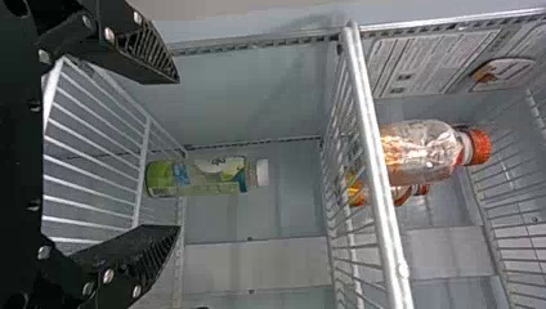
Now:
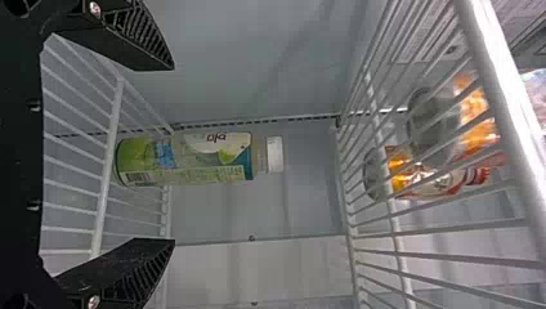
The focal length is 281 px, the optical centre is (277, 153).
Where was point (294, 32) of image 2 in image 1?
[274, 83]
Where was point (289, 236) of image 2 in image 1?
[281, 237]
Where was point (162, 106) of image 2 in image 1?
[178, 133]
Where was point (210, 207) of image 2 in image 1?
[217, 214]
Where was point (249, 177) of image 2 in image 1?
[243, 190]
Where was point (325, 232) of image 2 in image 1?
[311, 234]
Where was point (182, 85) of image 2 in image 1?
[193, 119]
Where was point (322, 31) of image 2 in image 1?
[295, 82]
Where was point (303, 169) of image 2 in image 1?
[293, 181]
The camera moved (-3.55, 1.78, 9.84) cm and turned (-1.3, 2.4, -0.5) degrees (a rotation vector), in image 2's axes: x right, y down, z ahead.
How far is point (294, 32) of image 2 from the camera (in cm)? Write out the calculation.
In image 1: (274, 83)
Lens distortion: small
With the camera's turn undone = (274, 83) rotated by (1.3, -2.4, 0.5) degrees = (263, 76)
Disparity in y = 76 − 32 = 44 px
Pixels from centre = 76 − 153 = -77 px
Depth = (focal length × move down − pixels from centre × move ahead) ÷ disparity = (281 × 1.78 − (-77) × 9.84) ÷ 44 = (500.18 − (-757.68)) ÷ 44 = 1257.86 ÷ 44 = 28.6 cm
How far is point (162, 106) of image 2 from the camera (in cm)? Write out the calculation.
In image 1: (178, 133)
Lens distortion: small
With the camera's turn undone = (178, 133) rotated by (1.3, -2.4, 0.5) degrees = (165, 125)
Disparity in y = 125 − 106 = 19 px
Pixels from centre = 125 − 153 = -28 px
Depth = (focal length × move down − pixels from centre × move ahead) ÷ disparity = (281 × 1.78 − (-28) × 9.84) ÷ 19 = (500.18 − (-275.52)) ÷ 19 = 775.7 ÷ 19 = 40.8 cm
